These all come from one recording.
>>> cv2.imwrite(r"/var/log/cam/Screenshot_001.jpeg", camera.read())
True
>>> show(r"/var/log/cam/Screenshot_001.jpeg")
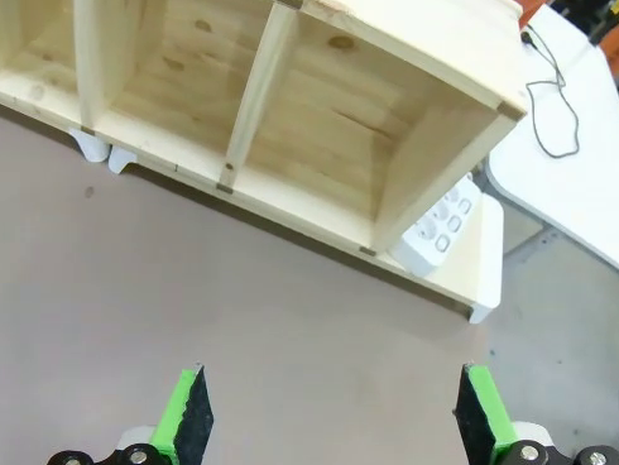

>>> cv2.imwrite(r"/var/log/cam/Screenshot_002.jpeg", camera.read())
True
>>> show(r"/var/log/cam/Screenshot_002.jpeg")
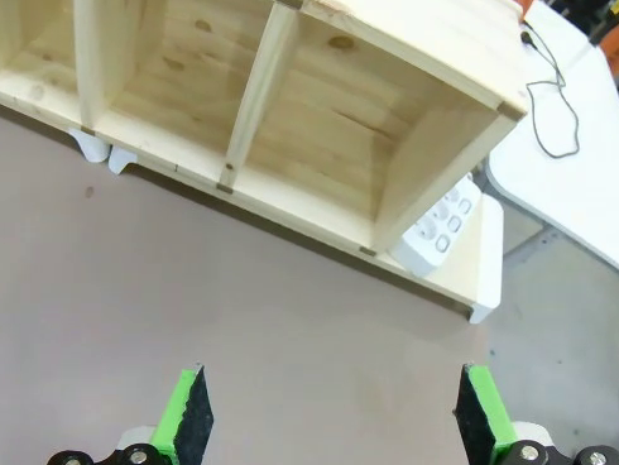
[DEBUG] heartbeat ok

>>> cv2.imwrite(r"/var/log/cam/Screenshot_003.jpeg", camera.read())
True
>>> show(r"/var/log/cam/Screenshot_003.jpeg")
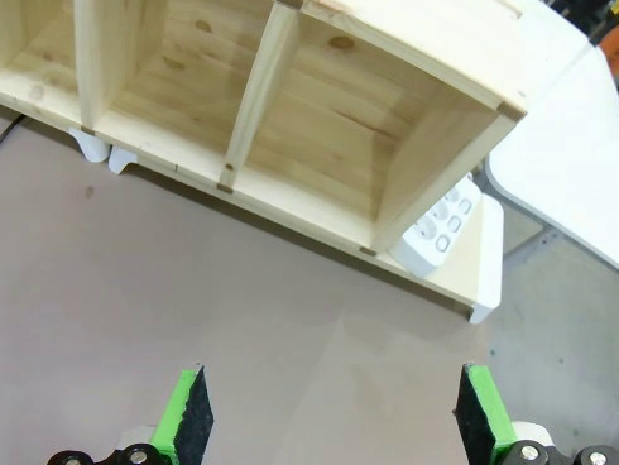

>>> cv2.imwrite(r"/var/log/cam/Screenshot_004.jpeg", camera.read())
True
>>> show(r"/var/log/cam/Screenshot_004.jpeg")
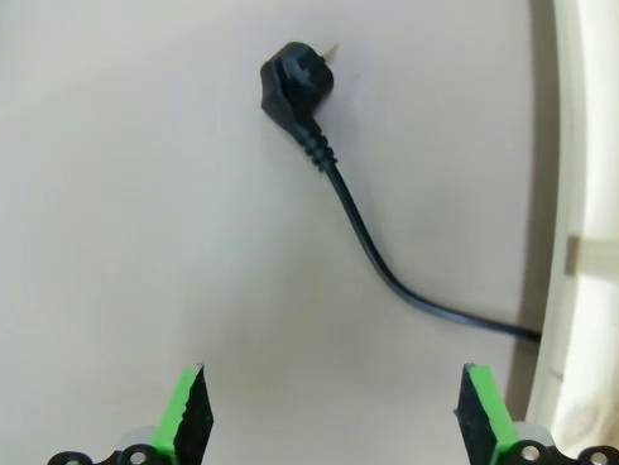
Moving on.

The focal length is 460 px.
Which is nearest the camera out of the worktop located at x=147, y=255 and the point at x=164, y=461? The point at x=164, y=461
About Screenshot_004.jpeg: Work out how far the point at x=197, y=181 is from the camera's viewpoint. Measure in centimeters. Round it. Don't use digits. Twenty-six centimetres
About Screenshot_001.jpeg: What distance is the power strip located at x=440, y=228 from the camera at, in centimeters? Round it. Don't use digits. Fifty-eight centimetres
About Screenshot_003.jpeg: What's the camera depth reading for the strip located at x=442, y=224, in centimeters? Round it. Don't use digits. Fifty-eight centimetres
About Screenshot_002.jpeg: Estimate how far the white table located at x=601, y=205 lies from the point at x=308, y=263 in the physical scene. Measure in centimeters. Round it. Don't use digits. Seventy-nine centimetres
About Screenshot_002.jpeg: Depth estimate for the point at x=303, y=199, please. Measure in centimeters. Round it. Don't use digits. Fifty-five centimetres
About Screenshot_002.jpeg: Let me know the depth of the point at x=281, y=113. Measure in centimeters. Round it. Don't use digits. Sixty-one centimetres
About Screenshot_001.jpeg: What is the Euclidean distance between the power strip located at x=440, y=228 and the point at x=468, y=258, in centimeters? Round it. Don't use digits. Eight centimetres
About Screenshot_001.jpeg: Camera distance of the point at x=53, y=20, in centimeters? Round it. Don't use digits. Fifty-six centimetres
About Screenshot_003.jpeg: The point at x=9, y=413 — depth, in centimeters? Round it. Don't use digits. Thirty-nine centimetres
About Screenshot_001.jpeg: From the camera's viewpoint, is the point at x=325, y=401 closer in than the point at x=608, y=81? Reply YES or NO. YES
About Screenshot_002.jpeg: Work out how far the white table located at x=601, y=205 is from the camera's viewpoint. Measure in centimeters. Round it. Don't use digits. Ninety-four centimetres
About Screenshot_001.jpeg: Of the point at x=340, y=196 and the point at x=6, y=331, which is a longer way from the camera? The point at x=340, y=196
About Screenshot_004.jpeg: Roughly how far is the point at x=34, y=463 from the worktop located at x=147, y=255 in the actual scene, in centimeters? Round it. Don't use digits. Nineteen centimetres
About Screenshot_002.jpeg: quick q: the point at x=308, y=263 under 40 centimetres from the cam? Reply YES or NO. NO
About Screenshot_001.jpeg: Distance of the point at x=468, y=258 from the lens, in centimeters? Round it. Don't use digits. Sixty-two centimetres
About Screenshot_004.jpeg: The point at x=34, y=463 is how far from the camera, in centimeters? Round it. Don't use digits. Twenty-six centimetres
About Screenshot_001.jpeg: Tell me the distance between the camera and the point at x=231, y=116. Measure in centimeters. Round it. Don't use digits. Fifty-eight centimetres
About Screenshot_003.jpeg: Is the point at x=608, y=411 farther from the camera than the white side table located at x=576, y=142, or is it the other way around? The point at x=608, y=411
